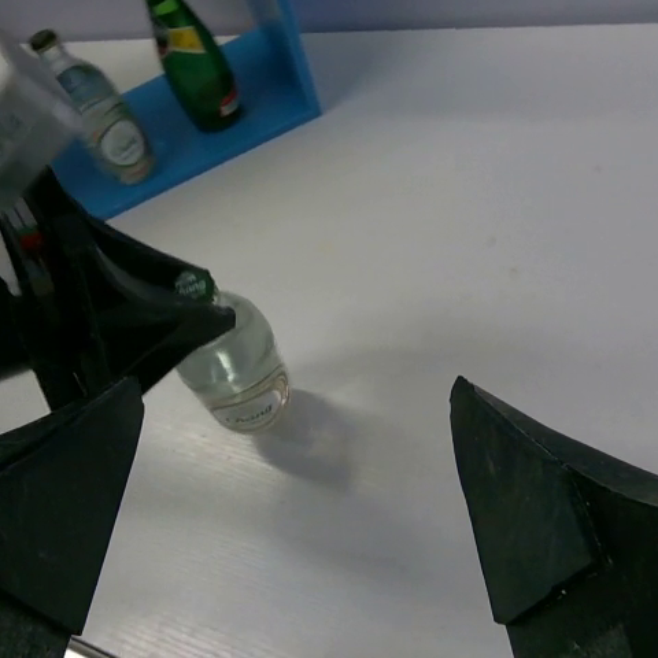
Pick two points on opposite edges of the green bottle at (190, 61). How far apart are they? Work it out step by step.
Actual span: about 6.3 cm
Opposite edges: (165, 74), (219, 47)
Span in the image = sqrt((219 - 165)^2 + (74 - 47)^2) = 60 px
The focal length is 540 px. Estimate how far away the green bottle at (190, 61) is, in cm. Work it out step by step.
Distance from the camera = focal length * actual span / span in the image = 540 * 6.3 / 60 = 56.7 cm
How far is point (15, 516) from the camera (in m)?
0.09
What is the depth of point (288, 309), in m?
0.49
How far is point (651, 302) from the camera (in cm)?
41.3
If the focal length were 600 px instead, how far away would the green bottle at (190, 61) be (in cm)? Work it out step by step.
Distance from the camera = focal length * actual span / span in the image = 600 * 6.3 / 60 = 63.0 cm
